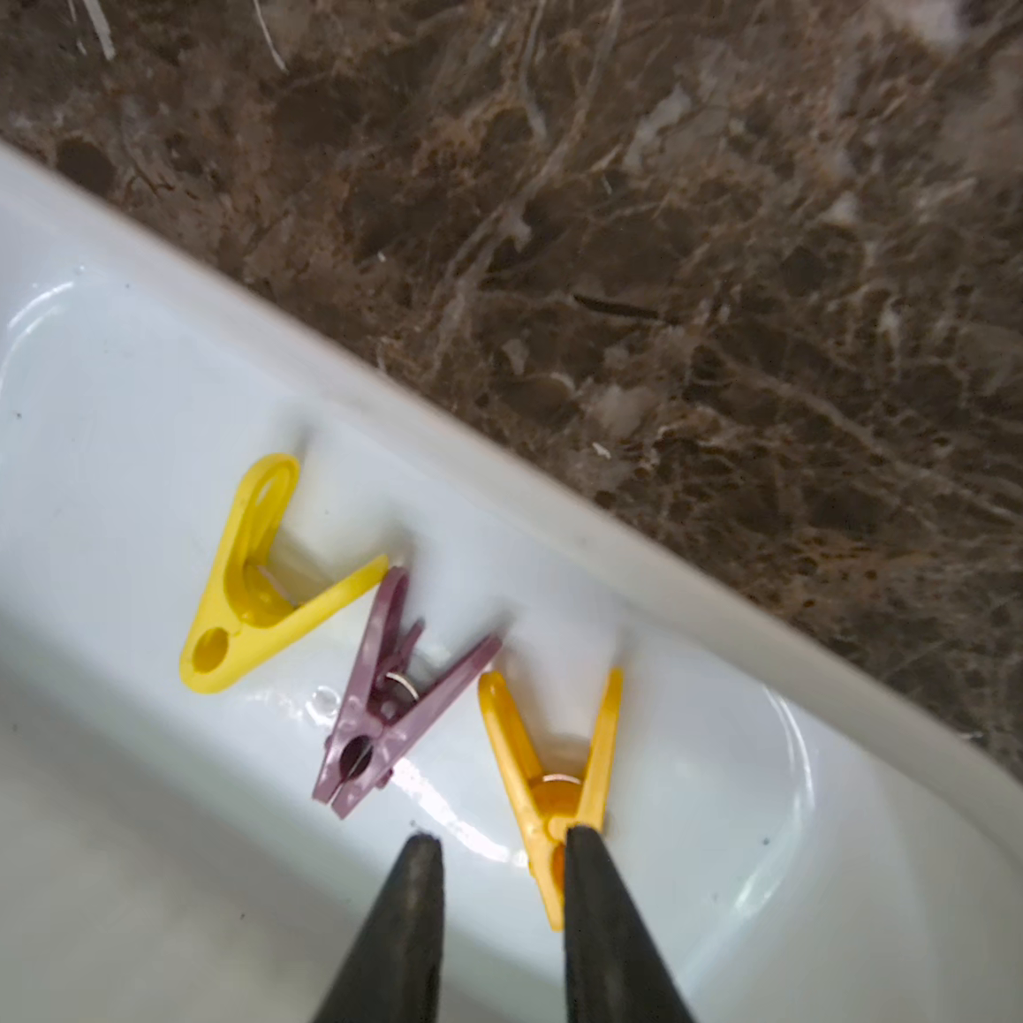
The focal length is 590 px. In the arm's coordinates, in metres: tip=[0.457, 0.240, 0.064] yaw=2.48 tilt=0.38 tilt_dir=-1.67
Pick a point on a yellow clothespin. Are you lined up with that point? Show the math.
Yellow clothespin: pixel (246, 627)
Where the gripper would land: (539, 745)
Offset right in the picture ≈ -0.062 m
Offset up in the picture ≈ 0.025 m
Picture right, in the arm's axes = (cos(yaw), sin(yaw)) = (cos(2.48), sin(2.48)) = (-0.789, 0.614)
Picture up, in the arm's axes = (-sin(yaw), cos(yaw)) = (-0.614, -0.789)
Move = offset right × picture right + offset up × picture up = -0.062 × (-0.789, 0.614) + 0.025 × (-0.614, -0.789) = (0.034, -0.058) m
New position = tip + move = (0.457, 0.240) + (0.034, -0.058) = (0.491, 0.182) m
Distance to move = √(0.034² + (-0.058)²) = 0.067 m
Lined up (within 0.02 m)? 0.067 ≥ 0.02, so no
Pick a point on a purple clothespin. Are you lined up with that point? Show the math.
Purple clothespin: pixel (388, 712)
Where the gripper would land: (539, 745)
Offset right in the picture ≈ -0.034 m
Offset up in the picture ≈ 0.005 m
Picture right, in the arm's axes = (cos(yaw), sin(yaw)) = (cos(2.48), sin(2.48)) = (-0.789, 0.614)
Picture up, in the arm's axes = (-sin(yaw), cos(yaw)) = (-0.614, -0.789)
Move = offset right × picture right + offset up × picture up = -0.034 × (-0.789, 0.614) + 0.005 × (-0.614, -0.789) = (0.024, -0.025) m
New position = tip + move = (0.457, 0.240) + (0.024, -0.025) = (0.481, 0.215) m
Distance to move = √(0.024² + (-0.025)²) = 0.035 m
Lined up (within 0.02 m)? 0.035 ≥ 0.02, so no
